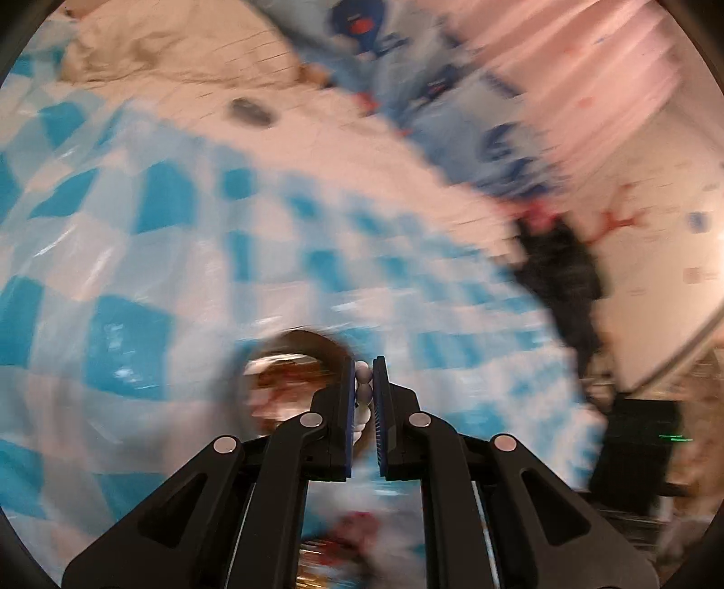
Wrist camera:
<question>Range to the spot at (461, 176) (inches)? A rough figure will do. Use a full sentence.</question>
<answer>The spot at (461, 176) is at a depth of 37 inches.</answer>
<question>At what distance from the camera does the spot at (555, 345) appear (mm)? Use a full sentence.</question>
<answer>The spot at (555, 345) lies at roughly 668 millimetres from the camera.</answer>
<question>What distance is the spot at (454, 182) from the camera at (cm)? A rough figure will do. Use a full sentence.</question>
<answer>Seen from the camera, the spot at (454, 182) lies at a depth of 93 centimetres.</answer>
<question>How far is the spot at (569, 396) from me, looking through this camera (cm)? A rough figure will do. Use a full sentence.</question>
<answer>The spot at (569, 396) sits 54 centimetres from the camera.</answer>
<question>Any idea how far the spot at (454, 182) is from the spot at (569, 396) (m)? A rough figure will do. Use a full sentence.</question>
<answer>Taking depth into account, the spot at (454, 182) and the spot at (569, 396) are 0.80 metres apart.</answer>
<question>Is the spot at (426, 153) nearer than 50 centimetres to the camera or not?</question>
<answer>Nope</answer>
